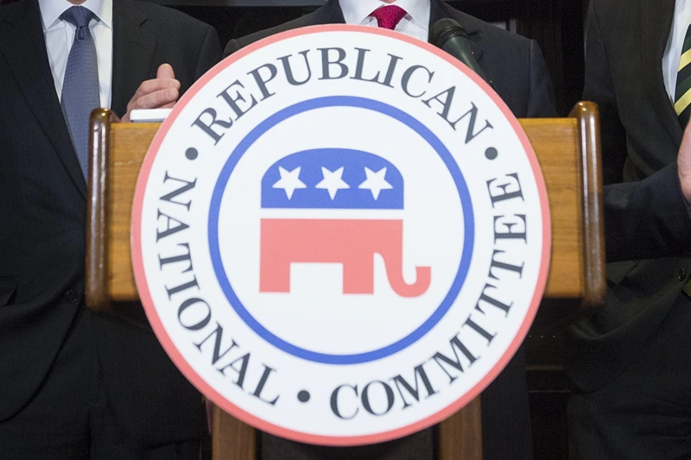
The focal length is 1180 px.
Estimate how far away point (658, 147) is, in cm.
202.1
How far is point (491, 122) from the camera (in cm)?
121.9
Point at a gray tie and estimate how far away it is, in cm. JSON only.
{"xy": [80, 82], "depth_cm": 218.8}
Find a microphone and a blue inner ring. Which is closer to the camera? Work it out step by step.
Microphone: pixel (455, 43), depth ≈ 147.3 cm
Blue inner ring: pixel (431, 142), depth ≈ 121.3 cm
Depths: 121.3 < 147.3
Closer to the camera: blue inner ring
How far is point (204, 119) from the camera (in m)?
1.221
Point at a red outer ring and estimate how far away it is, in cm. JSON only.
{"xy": [199, 380], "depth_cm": 119.0}
